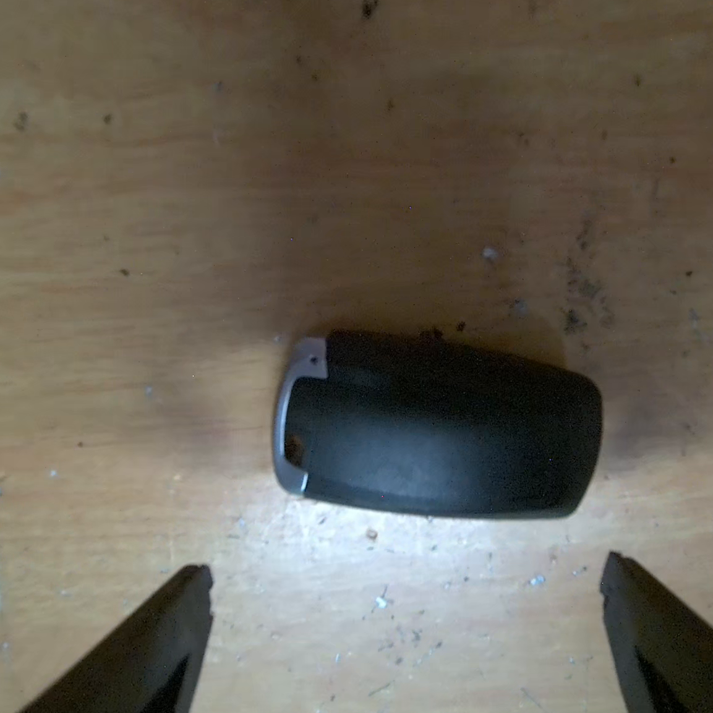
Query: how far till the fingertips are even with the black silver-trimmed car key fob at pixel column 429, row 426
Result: 11 millimeters.
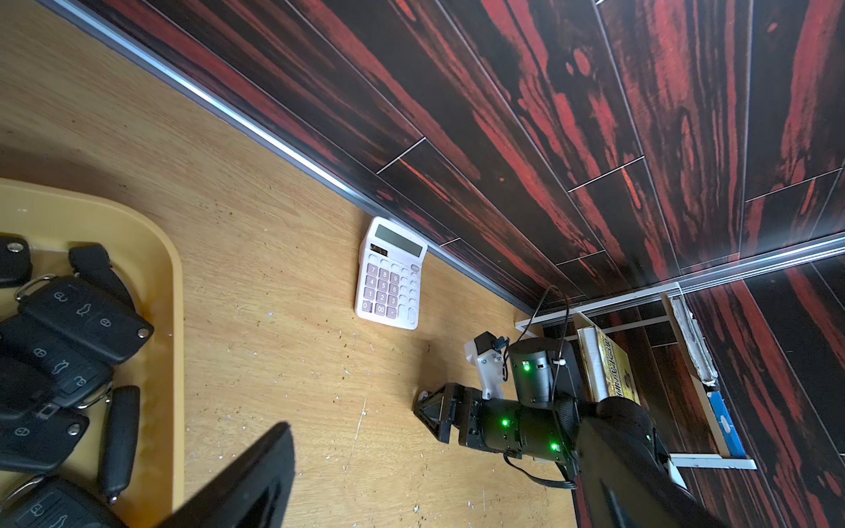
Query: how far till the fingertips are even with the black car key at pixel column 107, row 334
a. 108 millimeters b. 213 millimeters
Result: a.
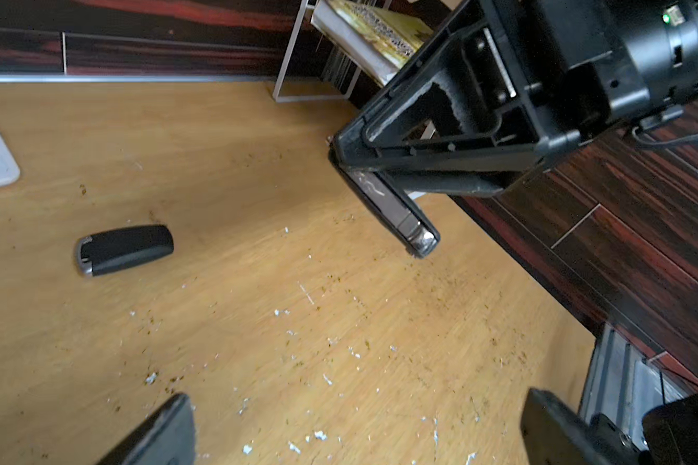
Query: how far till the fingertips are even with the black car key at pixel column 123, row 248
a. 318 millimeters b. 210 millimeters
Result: b.
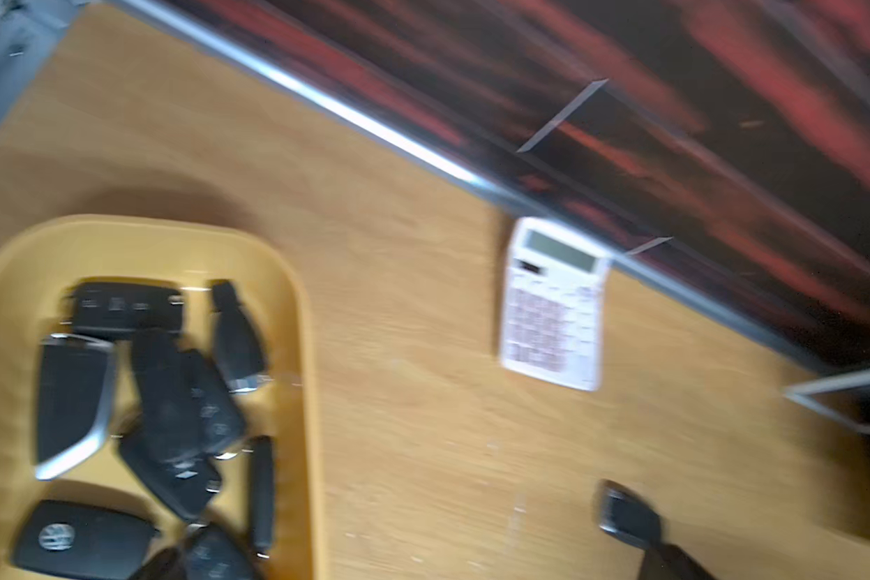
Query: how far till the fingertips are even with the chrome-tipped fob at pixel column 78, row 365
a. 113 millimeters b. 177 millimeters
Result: b.
